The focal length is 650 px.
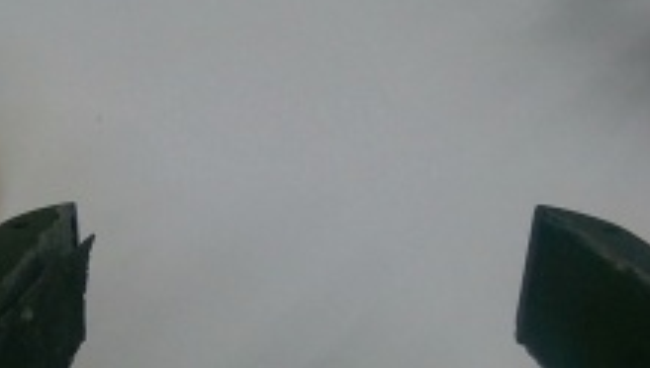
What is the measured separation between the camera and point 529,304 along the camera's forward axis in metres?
0.098

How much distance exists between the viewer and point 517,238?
25.8cm

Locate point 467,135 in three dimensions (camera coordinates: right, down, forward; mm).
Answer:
(61, -21, 293)

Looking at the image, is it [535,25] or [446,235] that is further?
[535,25]

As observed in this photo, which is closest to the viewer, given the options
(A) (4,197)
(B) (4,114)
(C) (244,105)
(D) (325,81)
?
(A) (4,197)

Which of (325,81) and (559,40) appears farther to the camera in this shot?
(559,40)

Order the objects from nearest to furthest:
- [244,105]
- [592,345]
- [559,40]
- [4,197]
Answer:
1. [592,345]
2. [4,197]
3. [244,105]
4. [559,40]

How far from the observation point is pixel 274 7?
328 millimetres

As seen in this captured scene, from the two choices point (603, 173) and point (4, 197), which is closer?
point (4, 197)

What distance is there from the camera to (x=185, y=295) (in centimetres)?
20.7

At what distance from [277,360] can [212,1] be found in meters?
0.195

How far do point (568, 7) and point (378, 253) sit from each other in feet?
0.746

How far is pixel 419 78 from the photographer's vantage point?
1.027 ft

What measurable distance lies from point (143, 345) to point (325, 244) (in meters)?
0.075

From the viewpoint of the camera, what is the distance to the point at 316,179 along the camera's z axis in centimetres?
25.5

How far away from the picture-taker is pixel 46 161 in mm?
230

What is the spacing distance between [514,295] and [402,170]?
0.215ft

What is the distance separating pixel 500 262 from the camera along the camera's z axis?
247mm

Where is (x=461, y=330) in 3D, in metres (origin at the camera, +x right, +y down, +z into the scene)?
(0.045, 0.050, 0.223)

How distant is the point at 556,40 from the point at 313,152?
0.170 m

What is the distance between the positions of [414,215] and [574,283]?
16.4cm

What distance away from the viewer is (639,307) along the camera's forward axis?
0.262 feet

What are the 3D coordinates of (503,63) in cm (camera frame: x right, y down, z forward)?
(8.7, -5.9, 33.4)
